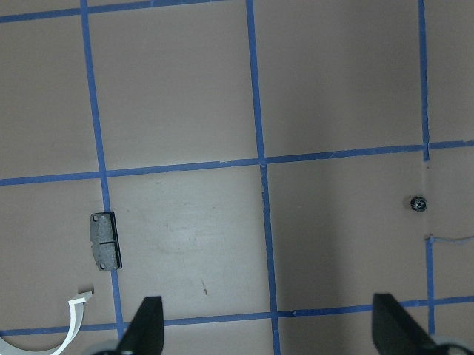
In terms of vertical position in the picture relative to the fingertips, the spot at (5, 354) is further down.
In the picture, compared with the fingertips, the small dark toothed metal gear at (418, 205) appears higher.
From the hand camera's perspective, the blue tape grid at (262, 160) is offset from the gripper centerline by 1.7 inches up.
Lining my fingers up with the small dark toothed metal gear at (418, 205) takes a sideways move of 10.0 inches right.
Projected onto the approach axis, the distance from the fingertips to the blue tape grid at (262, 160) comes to 14.1 inches.
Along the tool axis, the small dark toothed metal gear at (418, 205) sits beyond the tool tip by 13.9 inches.
